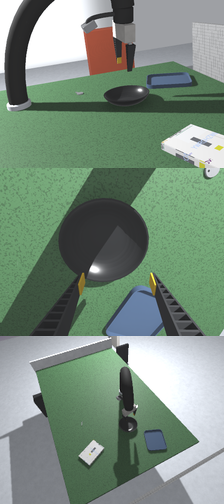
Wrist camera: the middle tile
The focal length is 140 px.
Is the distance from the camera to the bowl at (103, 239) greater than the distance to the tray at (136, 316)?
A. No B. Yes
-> A
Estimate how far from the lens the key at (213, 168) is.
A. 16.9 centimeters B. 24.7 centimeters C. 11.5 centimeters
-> B
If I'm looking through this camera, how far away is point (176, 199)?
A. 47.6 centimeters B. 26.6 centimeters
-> B
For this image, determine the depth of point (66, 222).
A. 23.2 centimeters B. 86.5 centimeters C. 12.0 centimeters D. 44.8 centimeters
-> A
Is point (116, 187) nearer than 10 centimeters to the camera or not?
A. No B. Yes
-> A
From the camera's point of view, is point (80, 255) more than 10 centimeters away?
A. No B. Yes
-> B
